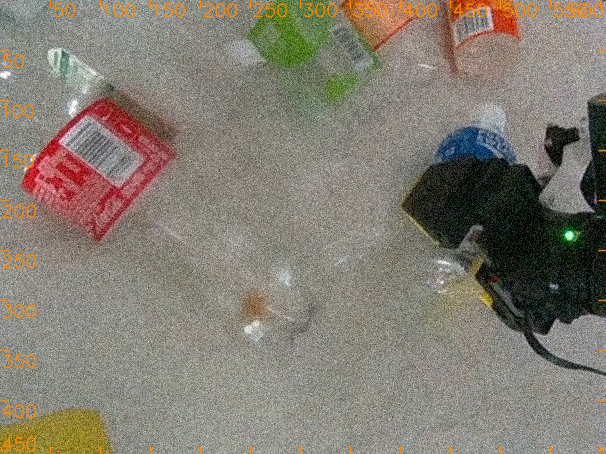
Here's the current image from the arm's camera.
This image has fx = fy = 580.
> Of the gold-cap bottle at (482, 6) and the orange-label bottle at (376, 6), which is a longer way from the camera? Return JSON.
{"estimate": "gold-cap bottle"}
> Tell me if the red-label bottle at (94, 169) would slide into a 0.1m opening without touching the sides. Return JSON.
{"estimate": true}
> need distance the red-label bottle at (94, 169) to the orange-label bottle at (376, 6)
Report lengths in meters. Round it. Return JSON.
{"estimate_m": 0.23}
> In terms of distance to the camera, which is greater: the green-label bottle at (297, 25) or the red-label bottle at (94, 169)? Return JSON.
{"estimate": "green-label bottle"}
